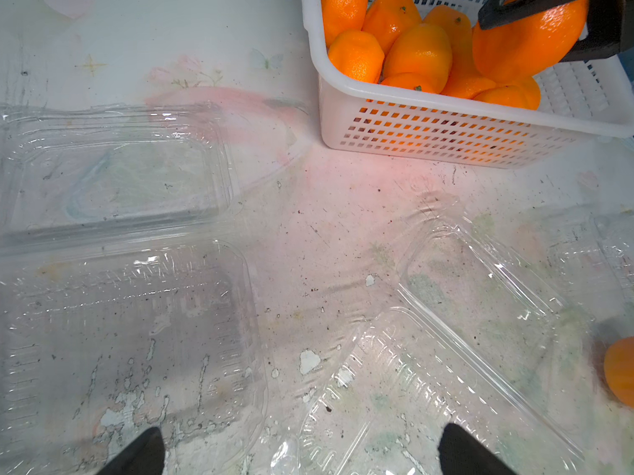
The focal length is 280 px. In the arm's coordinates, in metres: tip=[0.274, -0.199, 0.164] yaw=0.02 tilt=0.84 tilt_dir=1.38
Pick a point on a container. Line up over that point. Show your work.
Container: pixel (83, 315)
Spot straight below the gripper: (262, 398)
Gap right in the picture ≈ -0.148 m
Gap up in the picture ≈ 0.062 m
Picture right, in the arm's axes = (cos(yaw), sin(yaw)) = (cos(0.02), sin(0.02)) = (1.000, 0.020)
Picture up, in the arm's axes = (-sin(yaw), cos(yaw)) = (-0.020, 1.000)
Move = gap right · picture right + gap up · picture up = -0.148 · (1.000, 0.020) + 0.062 · (-0.020, 1.000) = (-0.149, 0.059) m
New position = tip + move = (0.274, -0.199) + (-0.149, 0.059) = (0.125, -0.140) m
Length of the move = √((-0.149)² + 0.059²) = 0.160 m
Lined up to begin with (within 0.02 m)? 0.160 ≥ 0.02, so no
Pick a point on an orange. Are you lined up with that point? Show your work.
Orange: pixel (516, 49)
Spot straight below the gripper: (262, 398)
Gap right in the picture ≈ 0.175 m
Gap up in the picture ≈ 0.239 m
Picture right, in the arm's axes = (cos(yaw), sin(yaw)) = (cos(0.02), sin(0.02)) = (1.000, 0.020)
Picture up, in the arm's axes = (-sin(yaw), cos(yaw)) = (-0.020, 1.000)
Move = gap right · picture right + gap up · picture up = 0.175 · (1.000, 0.020) + 0.239 · (-0.020, 1.000) = (0.170, 0.242) m
New position = tip + move = (0.274, -0.199) + (0.170, 0.242) = (0.444, 0.043) m
Length of the move = √(0.170² + 0.242²) = 0.296 m
Lined up (within 0.02 m)? 0.296 ≥ 0.02, so no
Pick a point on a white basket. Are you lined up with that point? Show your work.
White basket: pixel (376, 119)
Spot straight below the gripper: (262, 398)
Gap right in the picture ≈ 0.096 m
Gap up in the picture ≈ 0.235 m
Picture right, in the arm's axes = (cos(yaw), sin(yaw)) = (cos(0.02), sin(0.02)) = (1.000, 0.020)
Picture up, in the arm's axes = (-sin(yaw), cos(yaw)) = (-0.020, 1.000)
Move = gap right · picture right + gap up · picture up = 0.096 · (1.000, 0.020) + 0.235 · (-0.020, 1.000) = (0.091, 0.237) m
New position = tip + move = (0.274, -0.199) + (0.091, 0.237) = (0.365, 0.038) m
Length of the move = √(0.091² + 0.237²) = 0.254 m
Lined up (within 0.02 m)? 0.254 ≥ 0.02, so no
